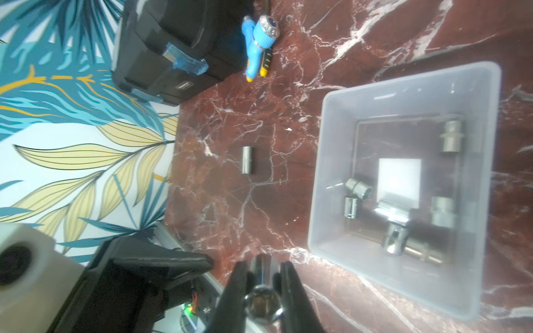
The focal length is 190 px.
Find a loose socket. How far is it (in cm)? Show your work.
Position in the image: (247, 160)
Edge pixels: (246, 173), (247, 146)
Size in pixels = √((247 - 246)² + (173 - 146)²) = 27 px
True size ≈ 4.7 cm
Distance = focal length × true size / size in pixels = 190 × 4.7 / 27 = 33.1 cm
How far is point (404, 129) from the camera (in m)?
0.195
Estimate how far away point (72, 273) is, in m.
0.144
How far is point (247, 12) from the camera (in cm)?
37.4
